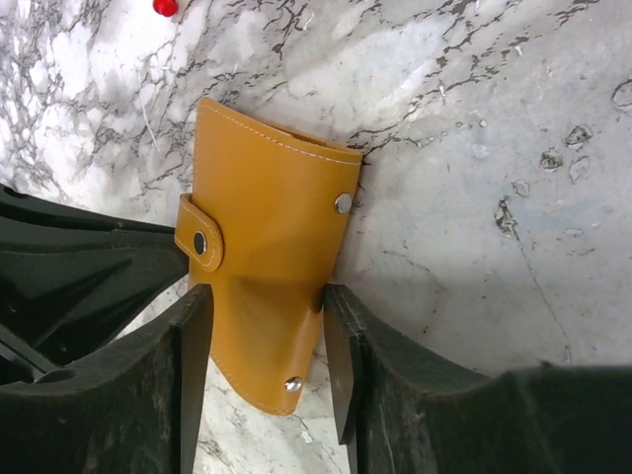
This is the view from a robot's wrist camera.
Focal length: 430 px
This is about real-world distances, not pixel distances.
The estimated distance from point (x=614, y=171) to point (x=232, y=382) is 5.7 inches.
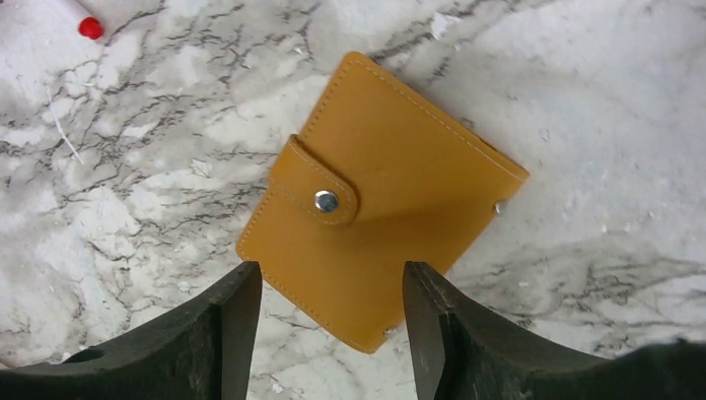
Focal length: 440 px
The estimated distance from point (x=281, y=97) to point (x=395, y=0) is 2.3 inches.
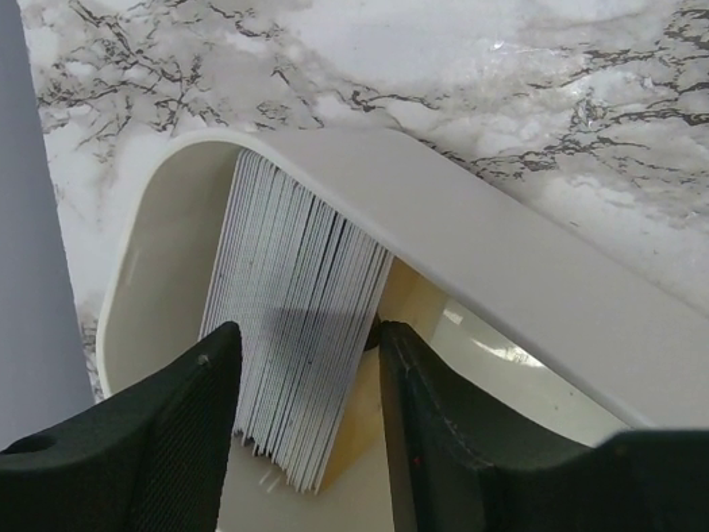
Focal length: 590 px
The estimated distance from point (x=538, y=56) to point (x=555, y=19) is 0.4 inches.
